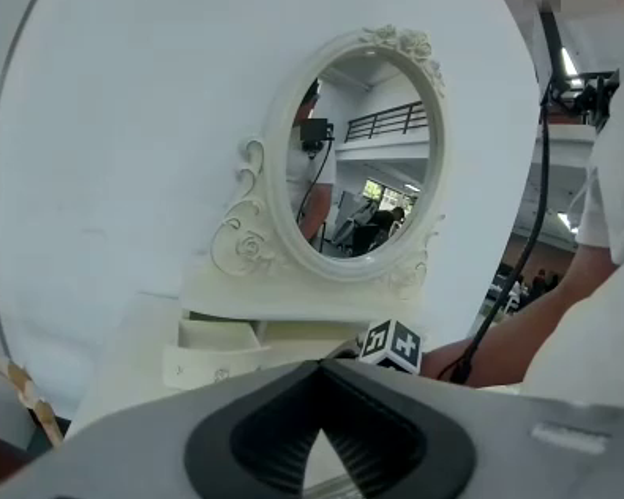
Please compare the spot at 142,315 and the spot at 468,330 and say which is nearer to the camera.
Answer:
Looks like the spot at 142,315.
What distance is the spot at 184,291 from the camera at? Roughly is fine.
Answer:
18 inches.
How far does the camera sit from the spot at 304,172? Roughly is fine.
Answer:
23 inches.
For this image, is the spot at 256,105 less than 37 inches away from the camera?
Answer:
yes
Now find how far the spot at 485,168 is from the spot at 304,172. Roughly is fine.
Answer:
Somewhere around 31 inches.
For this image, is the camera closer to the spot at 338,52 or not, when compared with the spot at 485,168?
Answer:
yes
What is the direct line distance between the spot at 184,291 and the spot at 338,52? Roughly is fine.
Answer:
26 inches or so.
